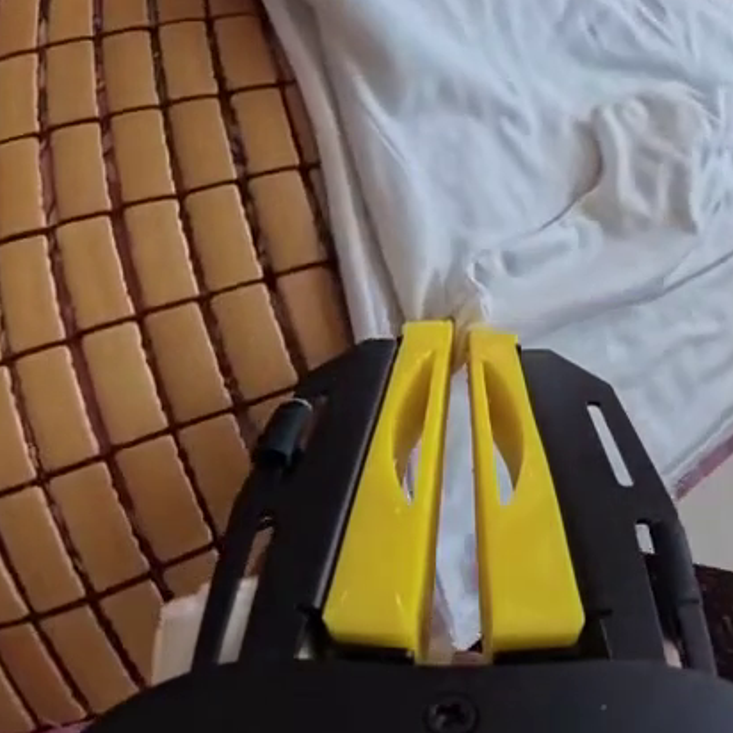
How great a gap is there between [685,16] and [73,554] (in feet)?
1.510

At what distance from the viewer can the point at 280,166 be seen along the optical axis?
181mm

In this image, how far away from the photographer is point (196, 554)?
157 millimetres

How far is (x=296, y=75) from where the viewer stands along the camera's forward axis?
18.5 centimetres

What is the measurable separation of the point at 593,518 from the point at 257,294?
0.135 m

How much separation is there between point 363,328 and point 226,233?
0.060 m

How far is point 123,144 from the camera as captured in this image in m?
0.166

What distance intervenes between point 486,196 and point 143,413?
160 mm

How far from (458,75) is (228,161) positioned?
11.0 centimetres

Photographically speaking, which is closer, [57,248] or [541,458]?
[541,458]

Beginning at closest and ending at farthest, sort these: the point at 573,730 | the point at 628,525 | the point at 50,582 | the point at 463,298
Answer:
the point at 573,730, the point at 628,525, the point at 50,582, the point at 463,298

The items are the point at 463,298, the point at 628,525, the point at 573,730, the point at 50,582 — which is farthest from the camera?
the point at 463,298

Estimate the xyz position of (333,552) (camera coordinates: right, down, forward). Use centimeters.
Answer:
(-0.6, 2.8, 7.4)

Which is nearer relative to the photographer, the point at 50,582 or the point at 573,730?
the point at 573,730

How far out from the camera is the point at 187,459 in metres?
0.161

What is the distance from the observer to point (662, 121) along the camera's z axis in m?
0.236

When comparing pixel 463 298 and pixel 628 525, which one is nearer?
pixel 628 525

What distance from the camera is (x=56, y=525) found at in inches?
5.72

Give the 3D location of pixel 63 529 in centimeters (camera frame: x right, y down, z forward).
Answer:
(-10.0, 5.3, 14.6)

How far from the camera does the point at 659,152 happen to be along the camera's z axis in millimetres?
227

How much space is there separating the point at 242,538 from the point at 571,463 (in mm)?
56

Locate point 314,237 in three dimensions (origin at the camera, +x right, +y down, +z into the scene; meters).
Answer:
(-0.020, -0.047, 0.181)

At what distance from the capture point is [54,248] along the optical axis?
0.513ft
